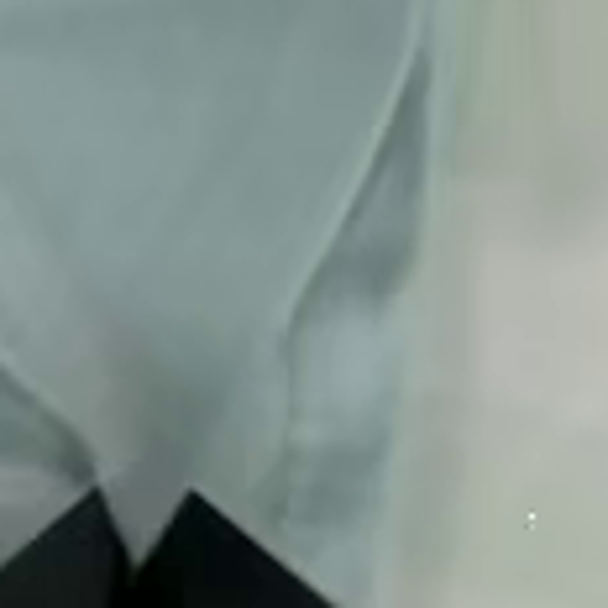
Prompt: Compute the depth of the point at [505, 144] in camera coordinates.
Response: About 20.3 centimeters from the camera.

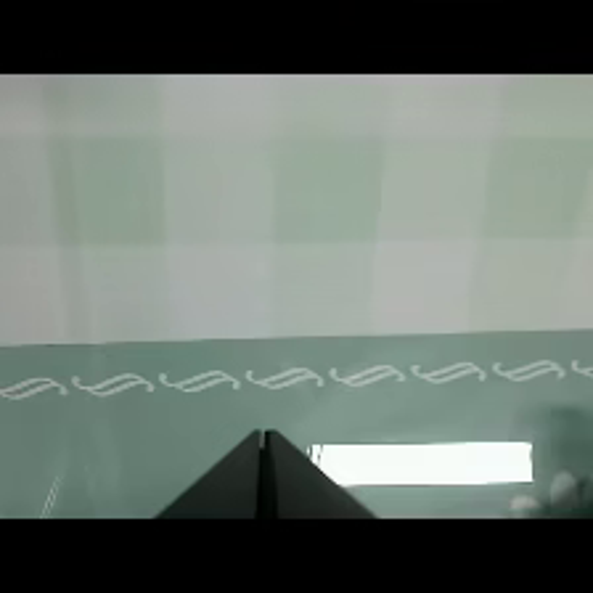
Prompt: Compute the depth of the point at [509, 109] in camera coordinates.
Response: About 23.4 centimeters from the camera.

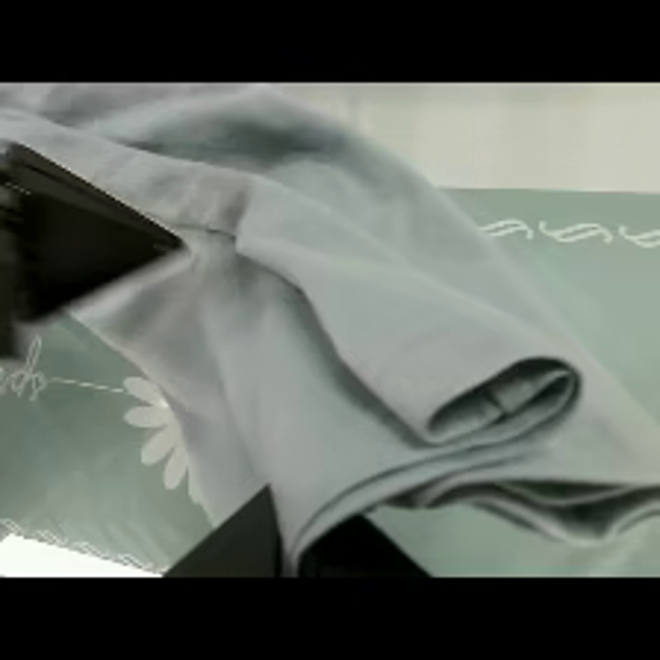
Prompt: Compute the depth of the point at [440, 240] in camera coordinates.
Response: About 34.2 centimeters from the camera.

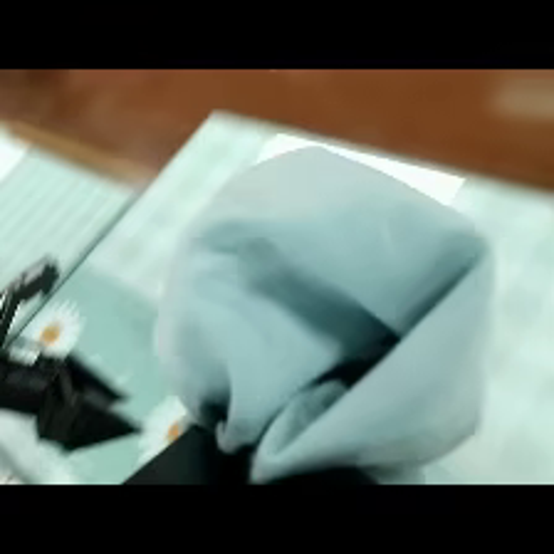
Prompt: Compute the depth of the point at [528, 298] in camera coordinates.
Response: About 60.6 centimeters from the camera.

